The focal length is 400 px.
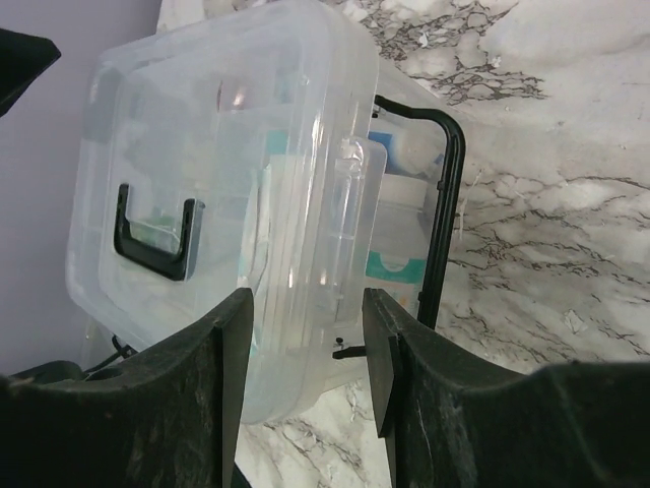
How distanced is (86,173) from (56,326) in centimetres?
54.4

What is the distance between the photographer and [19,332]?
0.64m

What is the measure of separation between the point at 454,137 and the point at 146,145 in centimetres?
16.8

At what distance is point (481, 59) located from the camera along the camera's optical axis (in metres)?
0.23

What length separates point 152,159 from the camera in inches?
8.81

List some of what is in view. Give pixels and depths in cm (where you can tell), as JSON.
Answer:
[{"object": "black handle", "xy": [149, 253], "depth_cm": 21.6}, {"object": "black side clip", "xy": [447, 203]}]

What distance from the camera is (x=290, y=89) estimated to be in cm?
14.4

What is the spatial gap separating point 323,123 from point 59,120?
57.8 centimetres

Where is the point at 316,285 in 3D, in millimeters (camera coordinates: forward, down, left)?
(142, 14, 4)

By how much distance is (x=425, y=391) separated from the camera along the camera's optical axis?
6.4 cm

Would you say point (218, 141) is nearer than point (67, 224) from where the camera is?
Yes

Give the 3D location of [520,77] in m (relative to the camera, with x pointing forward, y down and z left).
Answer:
(0.216, -0.091, -0.105)

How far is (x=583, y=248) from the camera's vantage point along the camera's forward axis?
193 millimetres

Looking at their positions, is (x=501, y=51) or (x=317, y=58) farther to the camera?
(x=501, y=51)

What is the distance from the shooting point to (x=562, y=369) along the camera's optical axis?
0.113 ft

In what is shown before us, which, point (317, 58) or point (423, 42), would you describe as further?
point (423, 42)

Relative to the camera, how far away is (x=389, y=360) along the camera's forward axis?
9.3 centimetres

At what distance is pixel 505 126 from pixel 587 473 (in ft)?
0.73
